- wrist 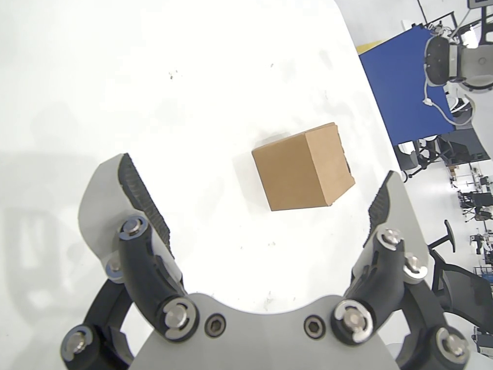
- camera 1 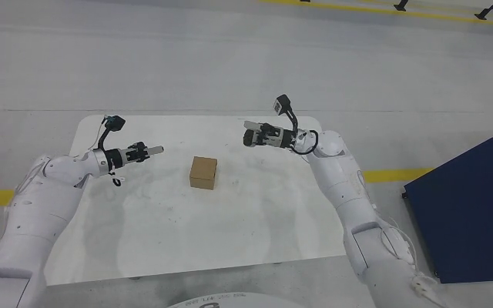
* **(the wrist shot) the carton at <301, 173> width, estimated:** 11.1 centimetres.
